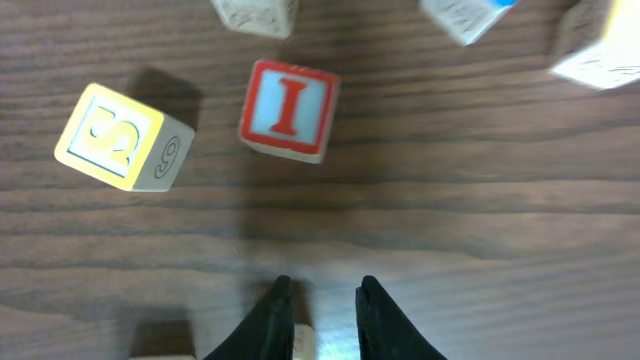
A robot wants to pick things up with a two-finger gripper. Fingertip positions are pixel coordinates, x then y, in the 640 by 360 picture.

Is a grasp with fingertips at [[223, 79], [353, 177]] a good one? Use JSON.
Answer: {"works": true}

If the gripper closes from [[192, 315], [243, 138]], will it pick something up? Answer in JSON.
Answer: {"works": false, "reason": "finger_hits_object"}

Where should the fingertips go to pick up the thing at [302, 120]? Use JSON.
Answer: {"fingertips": [[230, 108], [355, 135]]}

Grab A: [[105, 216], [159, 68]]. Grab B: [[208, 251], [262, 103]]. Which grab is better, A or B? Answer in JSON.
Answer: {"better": "A", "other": "misses"}

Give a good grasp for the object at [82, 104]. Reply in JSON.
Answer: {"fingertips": [[146, 50], [163, 244]]}

